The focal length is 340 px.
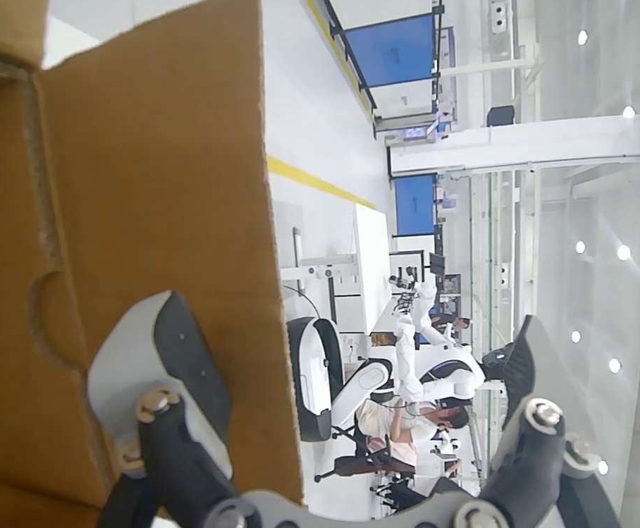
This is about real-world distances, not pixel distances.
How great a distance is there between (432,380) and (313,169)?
214.7 centimetres

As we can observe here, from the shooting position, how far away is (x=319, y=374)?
1894 mm

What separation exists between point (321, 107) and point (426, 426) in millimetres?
3054

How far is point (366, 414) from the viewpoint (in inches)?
92.96

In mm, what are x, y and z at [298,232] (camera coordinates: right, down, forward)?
(-156, -236, 2608)

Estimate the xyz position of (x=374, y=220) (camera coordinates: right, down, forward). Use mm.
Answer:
(305, -241, 1886)

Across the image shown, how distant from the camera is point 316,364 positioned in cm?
187.8

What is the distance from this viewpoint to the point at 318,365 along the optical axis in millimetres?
1897

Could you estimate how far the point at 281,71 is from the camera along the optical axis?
2.604 metres

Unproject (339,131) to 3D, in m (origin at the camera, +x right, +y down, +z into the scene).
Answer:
(0.225, -1.497, 3.980)

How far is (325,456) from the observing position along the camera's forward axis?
2.768m

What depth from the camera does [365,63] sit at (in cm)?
434.1

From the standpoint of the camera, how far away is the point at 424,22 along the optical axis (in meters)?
3.428

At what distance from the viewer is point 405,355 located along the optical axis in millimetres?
1592
